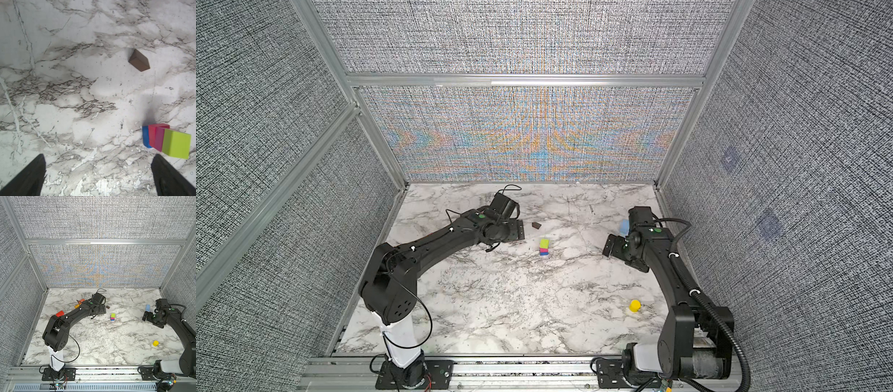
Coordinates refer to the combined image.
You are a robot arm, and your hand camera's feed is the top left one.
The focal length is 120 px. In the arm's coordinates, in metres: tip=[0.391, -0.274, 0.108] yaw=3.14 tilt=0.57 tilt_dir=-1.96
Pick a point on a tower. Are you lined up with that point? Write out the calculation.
Tower: at (165, 141)
Where the gripper would land: (82, 129)
Gap right in the picture ~ 0.105 m
Gap up in the picture ~ -0.010 m
Picture right, in the arm's axes = (cos(yaw), sin(yaw)) = (cos(3.14), sin(3.14)) = (-1.000, 0.002)
Picture up, in the arm's axes = (-sin(yaw), cos(yaw)) = (-0.002, -1.000)
Move = gap right * picture right + gap up * picture up = 0.105 * (-1.000, 0.002) + (-0.010) * (-0.002, -1.000) = (-0.105, 0.010) m
New position = tip + move = (0.391, -0.274) + (-0.105, 0.010) = (0.286, -0.264) m
Length of the move = sqrt((-0.105)**2 + 0.010**2) = 0.105 m
Lined up (within 0.02 m)? 0.105 >= 0.02, so no
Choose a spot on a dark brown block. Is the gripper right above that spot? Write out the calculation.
Dark brown block: at (139, 60)
Where the gripper would land: (82, 129)
Gap right in the picture ~ 0.085 m
Gap up in the picture ~ 0.099 m
Picture right, in the arm's axes = (cos(yaw), sin(yaw)) = (cos(3.14), sin(3.14)) = (-1.000, 0.002)
Picture up, in the arm's axes = (-sin(yaw), cos(yaw)) = (-0.002, -1.000)
Move = gap right * picture right + gap up * picture up = 0.085 * (-1.000, 0.002) + 0.099 * (-0.002, -1.000) = (-0.085, -0.099) m
New position = tip + move = (0.391, -0.274) + (-0.085, -0.099) = (0.306, -0.373) m
Length of the move = sqrt((-0.085)**2 + (-0.099)**2) = 0.130 m
Lined up (within 0.02 m)? 0.130 >= 0.02, so no
